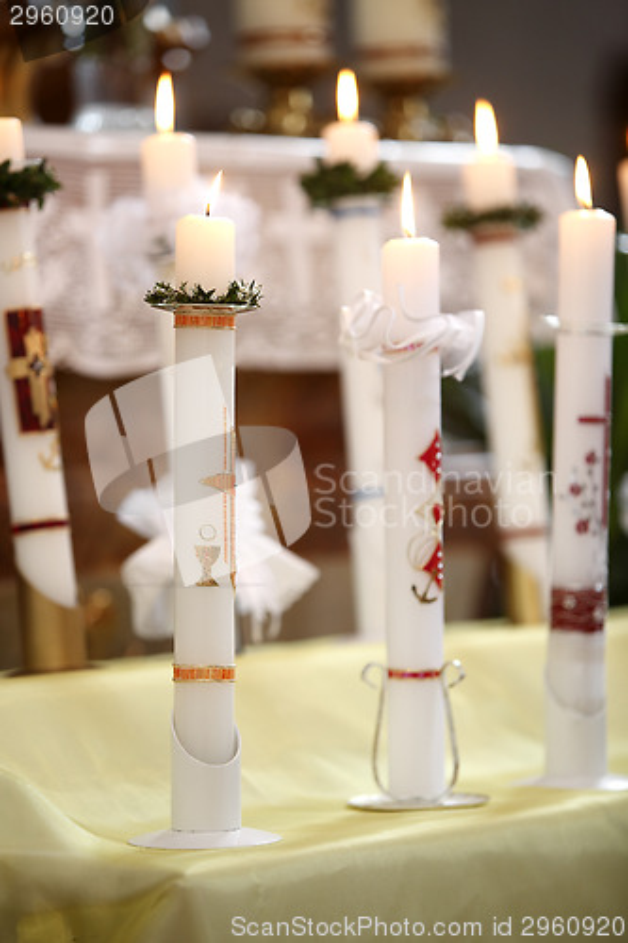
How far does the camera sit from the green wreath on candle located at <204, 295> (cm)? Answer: Around 169.6 centimetres.
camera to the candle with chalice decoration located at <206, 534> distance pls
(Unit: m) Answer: Around 1.716 metres.
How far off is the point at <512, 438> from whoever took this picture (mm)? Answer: Around 2354 millimetres.
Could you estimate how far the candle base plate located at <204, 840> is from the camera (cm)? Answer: Around 167.7 centimetres.
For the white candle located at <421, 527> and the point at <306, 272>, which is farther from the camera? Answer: The point at <306, 272>.
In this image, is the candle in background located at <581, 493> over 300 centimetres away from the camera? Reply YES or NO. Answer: NO.
